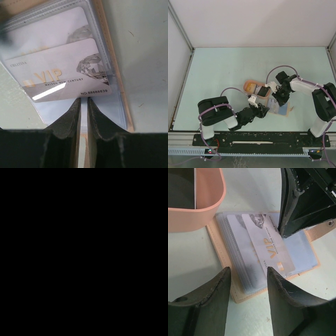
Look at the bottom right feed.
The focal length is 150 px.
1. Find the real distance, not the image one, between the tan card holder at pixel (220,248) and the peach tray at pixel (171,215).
roughly 0.061 meters
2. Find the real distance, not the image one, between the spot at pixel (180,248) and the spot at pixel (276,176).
roughly 0.223 meters
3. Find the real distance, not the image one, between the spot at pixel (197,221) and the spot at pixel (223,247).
roughly 0.041 meters
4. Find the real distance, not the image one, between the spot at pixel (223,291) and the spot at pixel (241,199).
roughly 0.152 meters
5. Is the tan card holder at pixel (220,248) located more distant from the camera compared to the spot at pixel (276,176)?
No.
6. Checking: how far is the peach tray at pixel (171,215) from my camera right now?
I'd estimate 0.118 meters.
